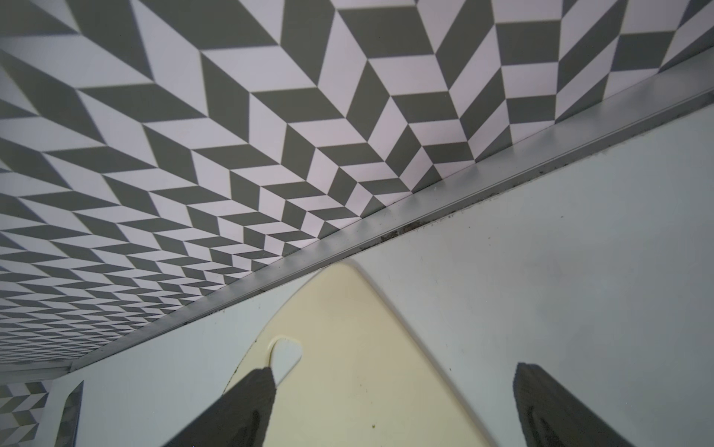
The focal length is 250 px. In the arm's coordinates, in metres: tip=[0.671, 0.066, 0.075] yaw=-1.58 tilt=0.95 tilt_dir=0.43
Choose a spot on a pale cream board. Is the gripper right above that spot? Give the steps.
Pale cream board: pixel (363, 393)
Going straight down, the gripper lands at: (436, 357)
Error right in the image ≈ -0.053 m
Error up in the image ≈ -0.024 m
Image right, in the arm's axes = (cos(yaw), sin(yaw)) = (cos(-1.58), sin(-1.58)) = (-0.009, -1.000)
Image up, in the arm's axes = (-sin(yaw), cos(yaw)) = (1.000, -0.009)
Move = error right * image right + error up * image up = -0.053 * (-0.009, -1.000) + (-0.024) * (1.000, -0.009) = (-0.024, 0.053) m
New position = tip + move = (0.671, 0.066) + (-0.024, 0.053) = (0.647, 0.119) m
Length of the move = sqrt((-0.024)^2 + 0.053^2) = 0.058 m
Lined up (within 0.02 m)? 0.058 >= 0.02, so no
